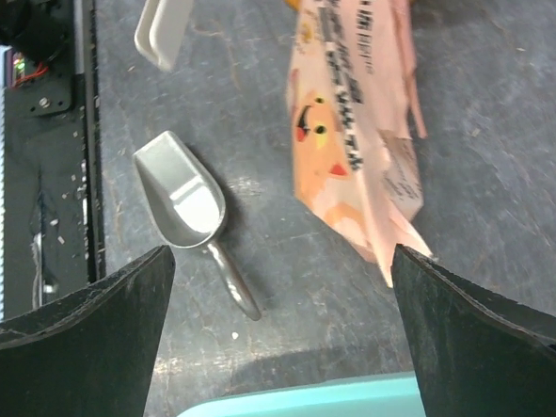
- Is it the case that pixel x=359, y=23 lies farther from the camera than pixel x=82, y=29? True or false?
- False.
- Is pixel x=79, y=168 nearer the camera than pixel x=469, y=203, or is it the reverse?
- Pixel x=469, y=203.
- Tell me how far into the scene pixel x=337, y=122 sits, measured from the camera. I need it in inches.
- 12.9 inches.
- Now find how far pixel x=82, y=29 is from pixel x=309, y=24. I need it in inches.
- 14.2 inches.
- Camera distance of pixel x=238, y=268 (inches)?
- 17.9 inches.
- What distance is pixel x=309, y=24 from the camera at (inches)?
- 13.5 inches.
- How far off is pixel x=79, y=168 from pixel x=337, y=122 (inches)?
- 13.8 inches.
